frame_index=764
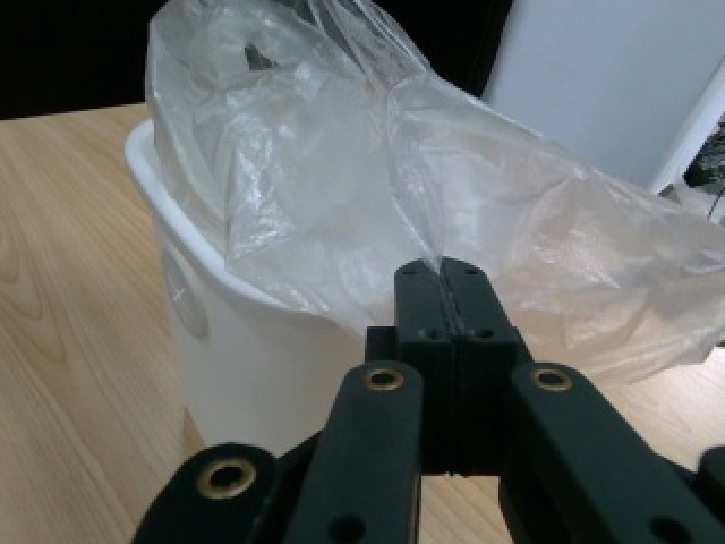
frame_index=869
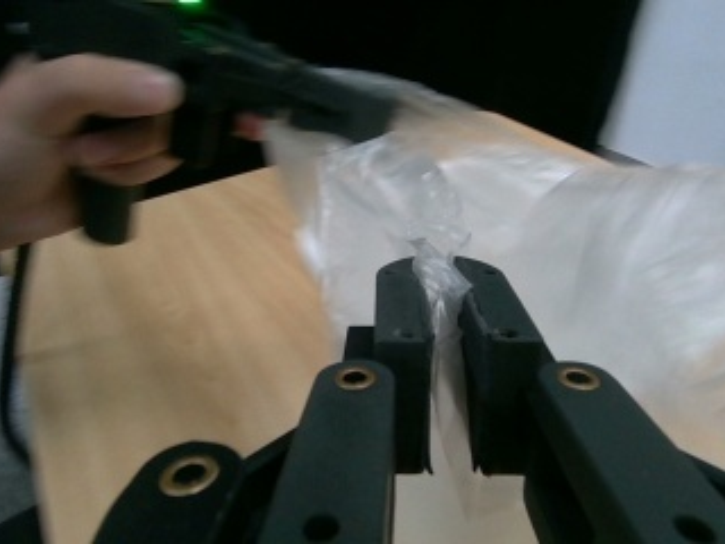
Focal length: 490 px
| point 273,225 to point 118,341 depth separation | 11.4 centimeters |
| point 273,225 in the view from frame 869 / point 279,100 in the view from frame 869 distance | 28.4 centimeters |
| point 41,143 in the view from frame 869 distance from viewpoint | 19.1 centimeters |
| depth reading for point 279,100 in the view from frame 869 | 18.8 centimeters |
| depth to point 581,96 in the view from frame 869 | 153.9 centimeters |
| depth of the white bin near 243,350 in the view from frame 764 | 15.7 centimeters |
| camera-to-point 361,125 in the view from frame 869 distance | 19.1 centimeters |
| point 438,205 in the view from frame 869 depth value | 13.8 centimeters |
